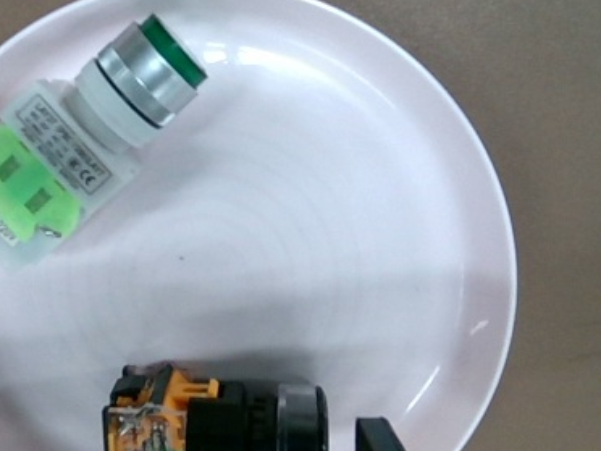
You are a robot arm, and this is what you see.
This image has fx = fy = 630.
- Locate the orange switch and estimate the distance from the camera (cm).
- [209, 440], 18.4cm
